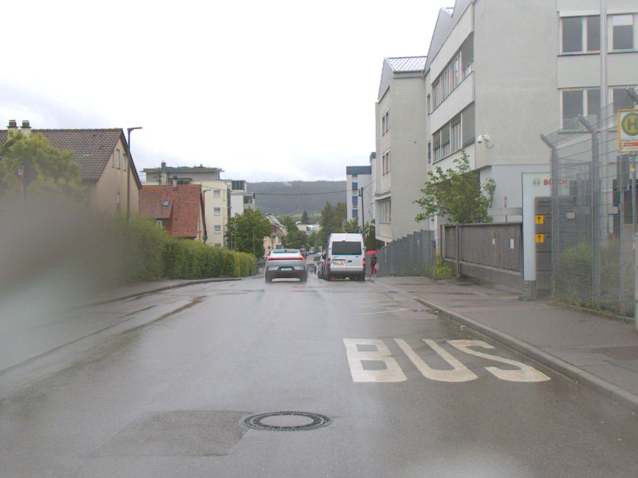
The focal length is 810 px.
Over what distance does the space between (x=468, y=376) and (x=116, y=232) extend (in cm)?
2360

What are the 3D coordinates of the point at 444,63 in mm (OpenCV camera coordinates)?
(7875, -10557, 51190)

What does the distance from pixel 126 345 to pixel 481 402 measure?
19.6ft

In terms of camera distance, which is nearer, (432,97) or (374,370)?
(374,370)

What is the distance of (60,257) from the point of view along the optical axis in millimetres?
23748

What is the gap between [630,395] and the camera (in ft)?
24.8

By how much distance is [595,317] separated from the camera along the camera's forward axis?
14.7m

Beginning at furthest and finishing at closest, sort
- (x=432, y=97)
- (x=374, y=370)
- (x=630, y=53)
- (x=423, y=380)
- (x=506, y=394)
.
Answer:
(x=432, y=97), (x=630, y=53), (x=374, y=370), (x=423, y=380), (x=506, y=394)

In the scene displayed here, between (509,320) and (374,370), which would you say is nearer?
(374,370)

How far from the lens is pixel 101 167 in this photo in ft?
152

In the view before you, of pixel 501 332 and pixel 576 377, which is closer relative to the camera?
pixel 576 377

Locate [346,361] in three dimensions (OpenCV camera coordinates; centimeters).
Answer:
(35, 148, 1027)

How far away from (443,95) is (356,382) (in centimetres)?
4639

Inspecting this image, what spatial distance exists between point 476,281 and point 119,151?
26308 mm

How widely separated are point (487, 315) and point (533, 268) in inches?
215

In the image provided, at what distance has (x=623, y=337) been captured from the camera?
1150 cm

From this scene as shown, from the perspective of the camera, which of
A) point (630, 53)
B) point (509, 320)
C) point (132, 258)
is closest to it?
point (509, 320)

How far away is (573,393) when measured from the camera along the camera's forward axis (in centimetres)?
818

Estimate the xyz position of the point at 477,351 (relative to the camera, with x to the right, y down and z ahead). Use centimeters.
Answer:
(223, 151, 1146)

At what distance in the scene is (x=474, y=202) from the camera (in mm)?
38791

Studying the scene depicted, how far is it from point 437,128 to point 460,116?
947 centimetres

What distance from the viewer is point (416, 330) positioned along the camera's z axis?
1423cm

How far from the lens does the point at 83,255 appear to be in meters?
26.0
